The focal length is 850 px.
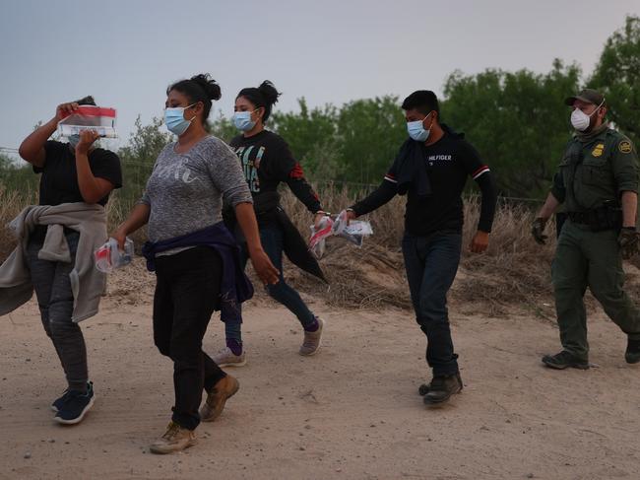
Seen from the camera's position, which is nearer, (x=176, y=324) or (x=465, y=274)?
(x=176, y=324)

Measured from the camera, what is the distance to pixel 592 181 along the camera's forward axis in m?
6.44

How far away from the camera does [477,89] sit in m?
27.9

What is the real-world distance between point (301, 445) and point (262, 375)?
1.54 m

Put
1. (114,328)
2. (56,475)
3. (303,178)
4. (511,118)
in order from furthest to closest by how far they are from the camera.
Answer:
(511,118)
(114,328)
(303,178)
(56,475)

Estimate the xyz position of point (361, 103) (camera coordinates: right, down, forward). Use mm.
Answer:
(1894, -6150, 38500)

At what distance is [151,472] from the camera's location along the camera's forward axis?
4164 millimetres

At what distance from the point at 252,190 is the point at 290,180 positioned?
29cm

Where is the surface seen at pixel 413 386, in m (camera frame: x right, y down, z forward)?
(0.66, 1.04, 6.02)

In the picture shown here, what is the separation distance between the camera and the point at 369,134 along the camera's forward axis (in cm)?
3219

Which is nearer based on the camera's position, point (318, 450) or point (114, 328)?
point (318, 450)

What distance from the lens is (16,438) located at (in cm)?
466

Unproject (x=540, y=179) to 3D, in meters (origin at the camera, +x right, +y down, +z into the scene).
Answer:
(6.77, -1.85, 26.16)

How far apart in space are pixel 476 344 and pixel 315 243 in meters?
2.35

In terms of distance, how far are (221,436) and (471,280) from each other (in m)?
5.72

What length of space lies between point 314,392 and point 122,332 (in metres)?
2.33

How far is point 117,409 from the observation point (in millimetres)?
5223

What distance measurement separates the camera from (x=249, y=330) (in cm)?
771

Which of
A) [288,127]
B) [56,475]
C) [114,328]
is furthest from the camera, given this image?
[288,127]

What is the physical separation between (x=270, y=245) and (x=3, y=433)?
2290mm

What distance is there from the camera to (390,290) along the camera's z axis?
30.3ft

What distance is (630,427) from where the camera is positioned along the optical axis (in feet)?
17.3

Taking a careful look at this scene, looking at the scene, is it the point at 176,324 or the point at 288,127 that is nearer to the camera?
the point at 176,324
